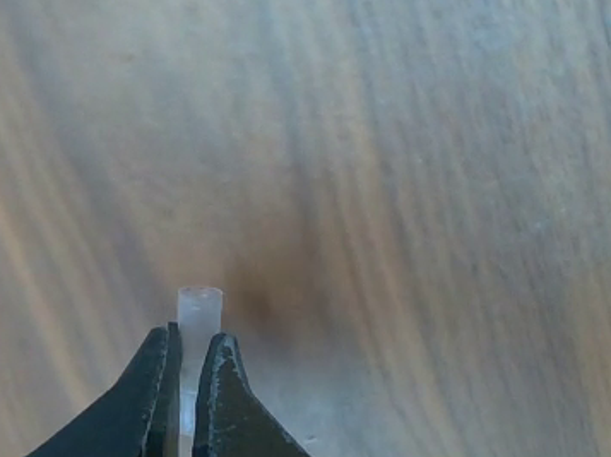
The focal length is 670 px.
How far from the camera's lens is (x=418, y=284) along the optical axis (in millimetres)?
169

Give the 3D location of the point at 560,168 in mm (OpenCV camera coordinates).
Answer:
(58, -14, 161)

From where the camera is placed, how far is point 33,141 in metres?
0.170

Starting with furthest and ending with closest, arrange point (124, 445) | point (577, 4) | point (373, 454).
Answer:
point (373, 454)
point (577, 4)
point (124, 445)

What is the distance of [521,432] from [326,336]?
0.054 m

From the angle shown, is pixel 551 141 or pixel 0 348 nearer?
pixel 551 141

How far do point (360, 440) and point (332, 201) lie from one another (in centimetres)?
6.4

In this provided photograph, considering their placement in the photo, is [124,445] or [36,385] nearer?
[124,445]

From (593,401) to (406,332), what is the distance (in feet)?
0.157

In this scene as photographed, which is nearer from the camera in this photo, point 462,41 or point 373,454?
point 462,41

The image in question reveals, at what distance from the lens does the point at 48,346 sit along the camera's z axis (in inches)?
7.10

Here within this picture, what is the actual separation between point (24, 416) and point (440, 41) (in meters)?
0.151

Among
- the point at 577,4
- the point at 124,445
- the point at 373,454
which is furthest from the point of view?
the point at 373,454

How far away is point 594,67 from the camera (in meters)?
0.156

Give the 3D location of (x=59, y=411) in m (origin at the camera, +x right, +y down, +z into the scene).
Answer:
(-0.071, 0.053, 0.184)

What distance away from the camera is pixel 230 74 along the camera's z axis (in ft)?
0.534

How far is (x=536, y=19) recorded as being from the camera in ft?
0.510

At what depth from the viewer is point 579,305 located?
167 millimetres

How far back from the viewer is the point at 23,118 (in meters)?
0.169

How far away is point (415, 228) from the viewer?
0.546 feet

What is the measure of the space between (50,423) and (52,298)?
38 millimetres

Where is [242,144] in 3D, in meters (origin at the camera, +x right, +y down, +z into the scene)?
(-0.016, -0.021, 0.166)

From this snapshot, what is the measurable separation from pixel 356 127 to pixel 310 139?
1.1cm
